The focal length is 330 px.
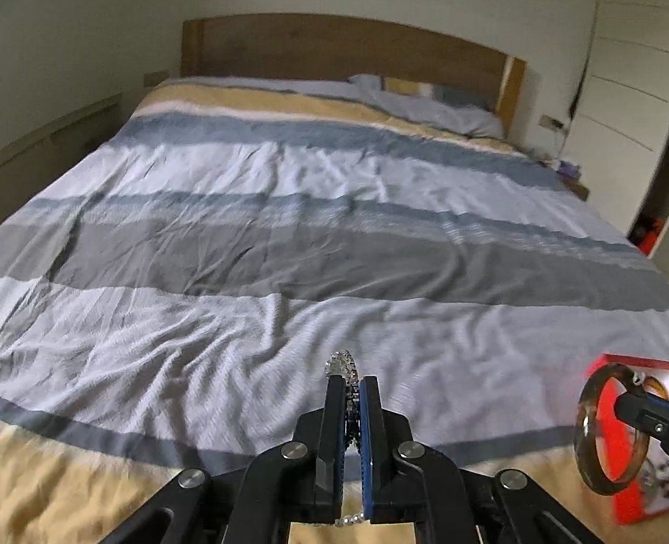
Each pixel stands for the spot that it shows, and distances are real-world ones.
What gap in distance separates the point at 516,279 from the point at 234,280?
39.7 cm

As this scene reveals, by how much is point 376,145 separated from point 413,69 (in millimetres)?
910

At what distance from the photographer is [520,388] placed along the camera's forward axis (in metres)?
0.29

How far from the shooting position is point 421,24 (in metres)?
1.33

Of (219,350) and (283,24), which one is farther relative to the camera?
(283,24)

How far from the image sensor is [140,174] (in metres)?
0.62

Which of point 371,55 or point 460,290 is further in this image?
point 371,55

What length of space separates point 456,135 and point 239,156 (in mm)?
991

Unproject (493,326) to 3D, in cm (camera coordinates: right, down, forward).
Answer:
(19.2, 6.4, 36.2)

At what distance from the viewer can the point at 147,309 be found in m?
0.32

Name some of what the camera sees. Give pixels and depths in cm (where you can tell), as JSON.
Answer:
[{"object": "silver necklace", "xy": [345, 364]}, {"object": "bed", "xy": [290, 236], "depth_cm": 46.1}]

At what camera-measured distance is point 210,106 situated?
3.625 feet

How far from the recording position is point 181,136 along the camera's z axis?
34.20 inches

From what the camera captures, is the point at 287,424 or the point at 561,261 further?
the point at 561,261

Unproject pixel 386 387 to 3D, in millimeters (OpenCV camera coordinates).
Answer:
(47, 103, 282)

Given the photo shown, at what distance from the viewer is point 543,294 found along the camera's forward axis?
1.379 ft

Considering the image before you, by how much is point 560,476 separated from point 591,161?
201.2 centimetres

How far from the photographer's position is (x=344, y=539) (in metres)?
0.17
